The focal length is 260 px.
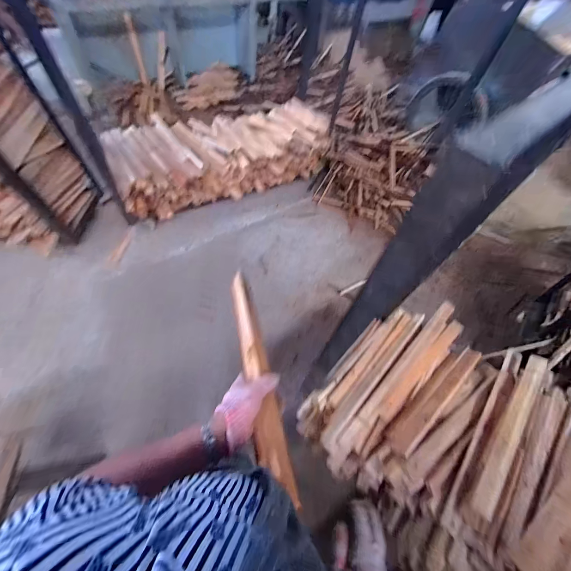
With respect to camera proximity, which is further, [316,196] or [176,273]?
[316,196]

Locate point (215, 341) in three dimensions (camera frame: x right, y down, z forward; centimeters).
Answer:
(-43.7, 35.1, 164.3)

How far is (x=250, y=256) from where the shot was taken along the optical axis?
189.8cm

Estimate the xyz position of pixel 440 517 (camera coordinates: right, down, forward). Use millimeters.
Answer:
(407, 609, 690)

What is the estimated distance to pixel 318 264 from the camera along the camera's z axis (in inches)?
72.00

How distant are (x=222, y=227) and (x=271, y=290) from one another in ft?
2.236

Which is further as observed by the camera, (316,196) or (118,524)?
(316,196)

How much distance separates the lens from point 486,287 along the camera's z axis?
187.6 cm

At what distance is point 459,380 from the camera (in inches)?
35.57

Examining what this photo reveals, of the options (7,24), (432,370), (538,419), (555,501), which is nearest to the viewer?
(555,501)

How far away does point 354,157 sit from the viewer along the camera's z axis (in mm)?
2294

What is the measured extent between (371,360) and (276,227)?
136.7 cm

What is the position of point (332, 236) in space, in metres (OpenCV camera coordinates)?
(0.371, -0.386, 2.081)

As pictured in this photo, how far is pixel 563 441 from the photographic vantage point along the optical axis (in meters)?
0.720

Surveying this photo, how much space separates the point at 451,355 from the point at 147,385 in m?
1.505

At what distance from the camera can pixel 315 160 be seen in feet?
6.908

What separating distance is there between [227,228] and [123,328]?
989 millimetres

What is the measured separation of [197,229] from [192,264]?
280 mm

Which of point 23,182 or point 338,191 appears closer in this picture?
point 23,182

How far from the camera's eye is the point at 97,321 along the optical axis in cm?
153.5

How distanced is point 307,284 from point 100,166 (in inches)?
56.81

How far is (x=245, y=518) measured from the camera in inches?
9.79

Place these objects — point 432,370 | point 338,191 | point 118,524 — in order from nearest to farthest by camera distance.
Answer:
point 118,524
point 432,370
point 338,191
